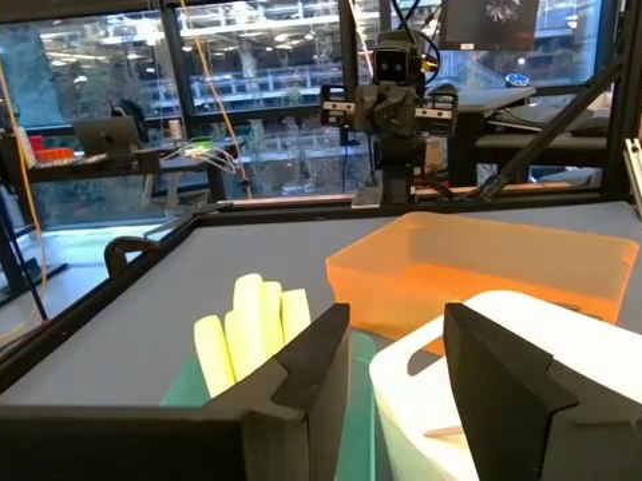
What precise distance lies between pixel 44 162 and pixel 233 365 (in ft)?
7.747

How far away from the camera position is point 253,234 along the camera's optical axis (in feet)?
2.455

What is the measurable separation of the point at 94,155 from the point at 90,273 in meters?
1.004

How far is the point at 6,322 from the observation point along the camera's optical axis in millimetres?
2463

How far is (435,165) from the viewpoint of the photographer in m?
1.091

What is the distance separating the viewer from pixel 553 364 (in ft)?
0.227

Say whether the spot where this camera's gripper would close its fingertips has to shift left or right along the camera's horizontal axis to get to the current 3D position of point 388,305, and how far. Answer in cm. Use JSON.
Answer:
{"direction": "right", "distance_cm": 4.4}

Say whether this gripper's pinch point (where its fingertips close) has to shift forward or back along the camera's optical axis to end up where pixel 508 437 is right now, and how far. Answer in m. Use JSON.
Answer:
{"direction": "back", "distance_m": 0.040}

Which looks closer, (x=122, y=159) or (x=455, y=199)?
(x=455, y=199)

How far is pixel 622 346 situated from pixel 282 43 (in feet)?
11.287

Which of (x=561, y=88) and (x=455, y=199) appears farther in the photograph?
(x=561, y=88)

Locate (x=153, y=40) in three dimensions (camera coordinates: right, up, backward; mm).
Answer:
(-1261, 1512, -3379)

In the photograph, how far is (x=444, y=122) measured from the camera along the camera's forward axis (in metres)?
0.555

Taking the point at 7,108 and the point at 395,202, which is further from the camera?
the point at 7,108

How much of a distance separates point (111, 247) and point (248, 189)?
1941mm

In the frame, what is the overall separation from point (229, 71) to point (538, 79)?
2374 mm

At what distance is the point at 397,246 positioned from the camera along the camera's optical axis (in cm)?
51.7

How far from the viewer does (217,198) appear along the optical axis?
2378mm

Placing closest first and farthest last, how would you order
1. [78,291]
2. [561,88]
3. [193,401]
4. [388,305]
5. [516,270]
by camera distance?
[193,401]
[388,305]
[516,270]
[78,291]
[561,88]

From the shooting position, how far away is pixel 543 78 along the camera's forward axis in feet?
10.484

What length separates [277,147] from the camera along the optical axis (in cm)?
351.3

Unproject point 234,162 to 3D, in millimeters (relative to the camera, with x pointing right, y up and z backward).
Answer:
(-449, 412, -2334)

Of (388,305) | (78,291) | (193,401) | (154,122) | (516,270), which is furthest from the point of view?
(154,122)

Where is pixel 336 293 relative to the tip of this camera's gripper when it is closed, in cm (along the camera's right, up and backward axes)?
(-0.3, -3.3, -32.5)

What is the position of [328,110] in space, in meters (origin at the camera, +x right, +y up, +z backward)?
(0.011, 0.176, -0.586)

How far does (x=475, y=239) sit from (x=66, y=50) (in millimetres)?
3912

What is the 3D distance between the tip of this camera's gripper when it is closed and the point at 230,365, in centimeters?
20.9
